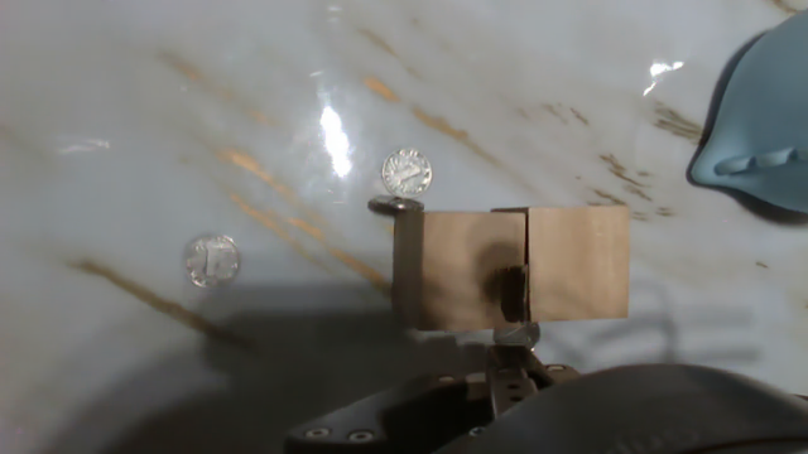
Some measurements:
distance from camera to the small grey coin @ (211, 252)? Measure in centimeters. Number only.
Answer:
26
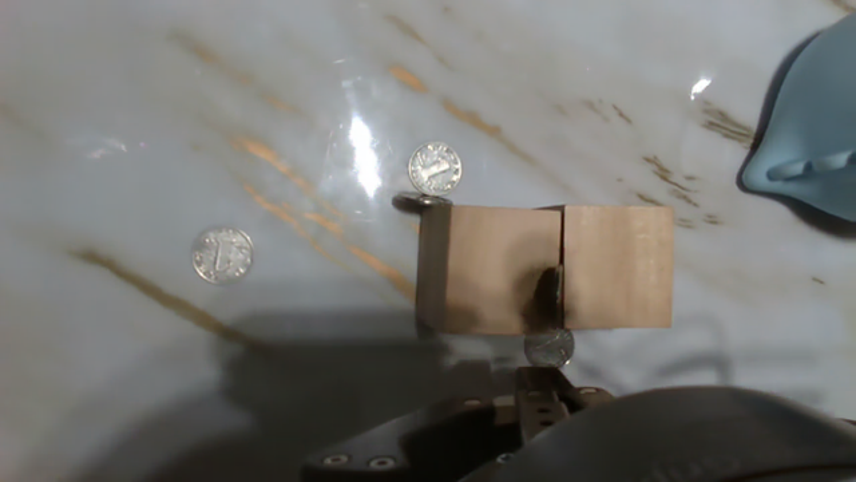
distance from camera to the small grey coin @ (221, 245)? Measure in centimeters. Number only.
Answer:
26
